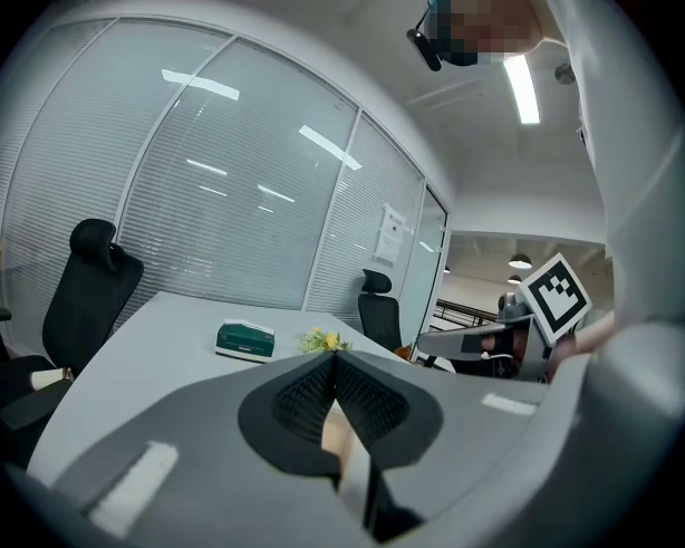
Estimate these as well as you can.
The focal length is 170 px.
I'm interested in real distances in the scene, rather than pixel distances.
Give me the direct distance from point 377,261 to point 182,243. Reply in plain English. Looks like 1.347 m.
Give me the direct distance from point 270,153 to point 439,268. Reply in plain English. Looks like 2.565 m.
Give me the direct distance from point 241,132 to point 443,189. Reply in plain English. Looks like 2.577 m.
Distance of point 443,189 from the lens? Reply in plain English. Approximately 2.136 m.
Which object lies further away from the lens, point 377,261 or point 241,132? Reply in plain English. The more distant is point 377,261.
